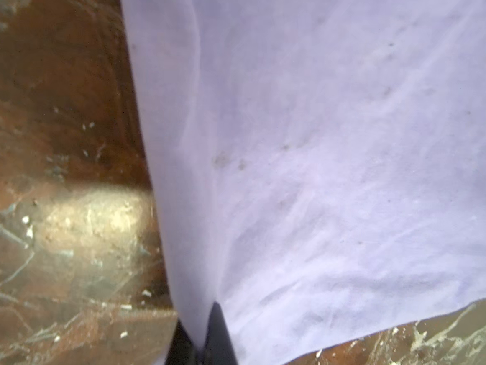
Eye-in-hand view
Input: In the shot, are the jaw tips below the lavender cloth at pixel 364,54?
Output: Yes.
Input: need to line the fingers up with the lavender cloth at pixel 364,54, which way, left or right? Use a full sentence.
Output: The lavender cloth at pixel 364,54 lies to the gripper's right.
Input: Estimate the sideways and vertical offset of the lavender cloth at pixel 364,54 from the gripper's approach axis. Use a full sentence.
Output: The alignment correction needed for the lavender cloth at pixel 364,54 in the tool frame is 59 mm right and 74 mm up.
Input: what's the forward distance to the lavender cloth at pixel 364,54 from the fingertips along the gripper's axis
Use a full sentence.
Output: Only counting the approach direction, the lavender cloth at pixel 364,54 is forward of the fingertip plane by 43 mm.
